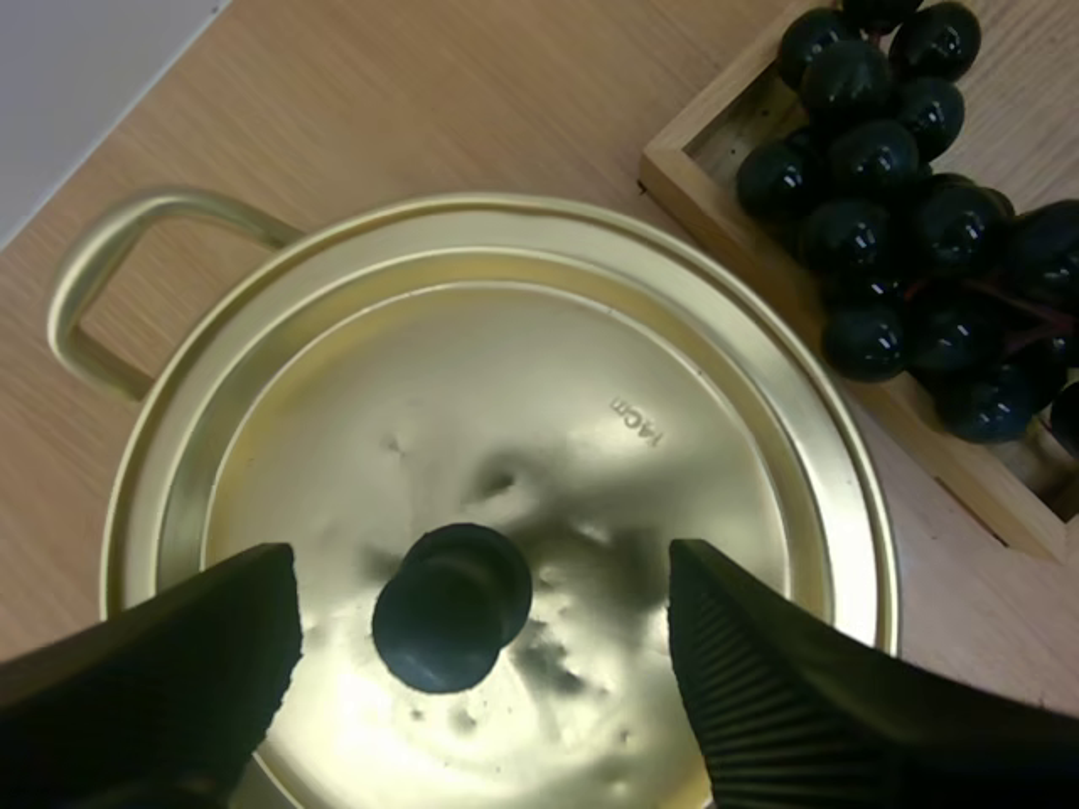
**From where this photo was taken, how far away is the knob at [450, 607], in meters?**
roughly 0.113 m

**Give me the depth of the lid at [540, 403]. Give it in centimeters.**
roughly 14.3 cm

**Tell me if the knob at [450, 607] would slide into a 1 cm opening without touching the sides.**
no

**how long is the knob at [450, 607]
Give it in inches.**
roughly 1.3 in

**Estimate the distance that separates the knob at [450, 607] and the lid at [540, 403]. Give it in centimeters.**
roughly 4.8 cm

